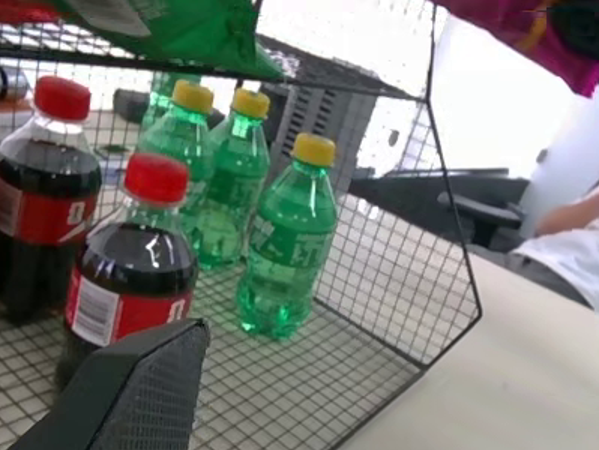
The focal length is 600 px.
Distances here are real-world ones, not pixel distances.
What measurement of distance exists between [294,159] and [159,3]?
0.812ft

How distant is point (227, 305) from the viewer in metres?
0.484

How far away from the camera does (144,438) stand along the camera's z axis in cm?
7.6

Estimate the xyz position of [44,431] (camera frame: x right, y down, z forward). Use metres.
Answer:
(-0.029, 0.023, 0.066)

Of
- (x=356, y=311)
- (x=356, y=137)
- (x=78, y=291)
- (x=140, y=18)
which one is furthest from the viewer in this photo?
(x=356, y=137)

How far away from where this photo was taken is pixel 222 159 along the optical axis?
0.488 meters

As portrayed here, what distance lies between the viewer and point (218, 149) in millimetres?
488

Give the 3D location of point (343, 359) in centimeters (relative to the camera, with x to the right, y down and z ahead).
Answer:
(3.4, 10.7, 45.9)

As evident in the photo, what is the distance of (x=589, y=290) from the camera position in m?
1.112

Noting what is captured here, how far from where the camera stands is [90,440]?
6.4cm

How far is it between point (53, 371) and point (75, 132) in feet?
0.464

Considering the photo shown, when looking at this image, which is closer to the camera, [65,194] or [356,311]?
[65,194]

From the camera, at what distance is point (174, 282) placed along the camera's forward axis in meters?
0.308

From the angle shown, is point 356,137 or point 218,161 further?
point 356,137

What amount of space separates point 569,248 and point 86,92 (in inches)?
43.93

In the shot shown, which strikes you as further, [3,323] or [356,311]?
[356,311]

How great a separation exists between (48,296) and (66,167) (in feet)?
0.278

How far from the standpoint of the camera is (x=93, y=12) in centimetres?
19.1

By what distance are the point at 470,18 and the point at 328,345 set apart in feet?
0.868

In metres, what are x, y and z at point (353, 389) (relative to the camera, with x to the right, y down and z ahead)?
(0.040, 0.122, 0.426)

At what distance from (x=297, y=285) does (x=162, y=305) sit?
0.514 ft

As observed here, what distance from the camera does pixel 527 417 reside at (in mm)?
454

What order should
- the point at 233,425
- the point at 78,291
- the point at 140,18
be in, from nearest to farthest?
the point at 140,18, the point at 78,291, the point at 233,425
